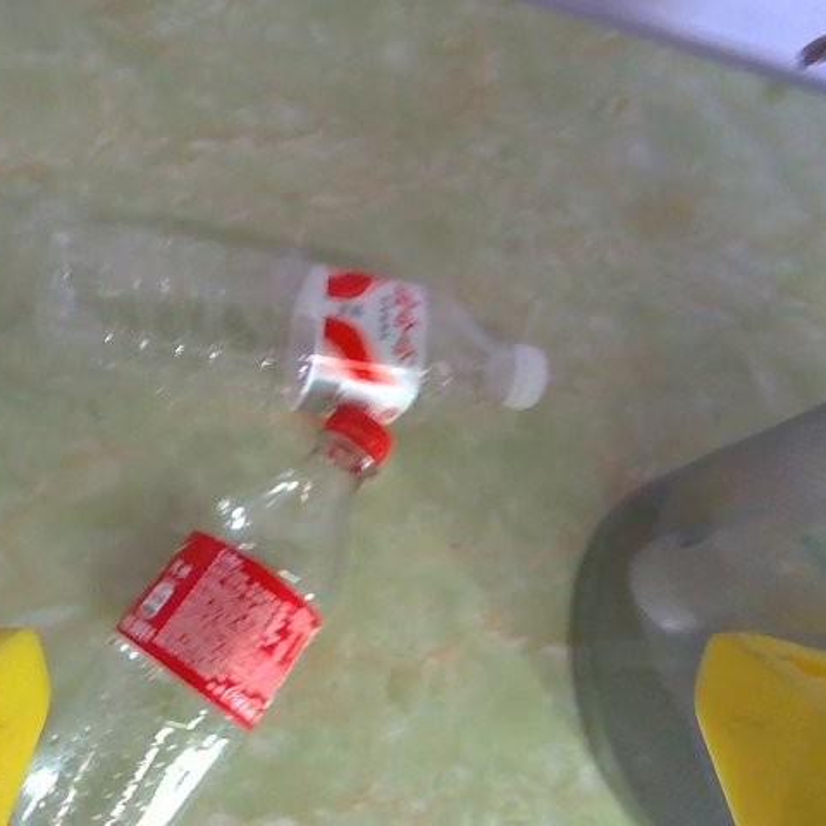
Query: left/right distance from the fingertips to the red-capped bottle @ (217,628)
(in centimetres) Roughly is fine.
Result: Around 5cm left.
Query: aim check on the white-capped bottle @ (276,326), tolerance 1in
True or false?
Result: false
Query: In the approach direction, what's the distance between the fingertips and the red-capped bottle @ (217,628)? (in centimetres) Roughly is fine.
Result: 9cm ahead.
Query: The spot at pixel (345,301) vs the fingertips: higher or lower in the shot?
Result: The spot at pixel (345,301) is higher in the shot.
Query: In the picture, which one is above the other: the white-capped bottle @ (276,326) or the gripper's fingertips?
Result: The white-capped bottle @ (276,326) appears above the gripper's fingertips in the picture.
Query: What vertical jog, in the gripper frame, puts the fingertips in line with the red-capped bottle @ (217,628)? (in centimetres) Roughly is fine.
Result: Shift 10cm down.
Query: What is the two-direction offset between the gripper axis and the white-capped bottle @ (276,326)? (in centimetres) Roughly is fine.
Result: Move 5cm left and 6cm down.
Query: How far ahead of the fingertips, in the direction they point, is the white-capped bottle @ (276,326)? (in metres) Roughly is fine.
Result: 0.25m forward.
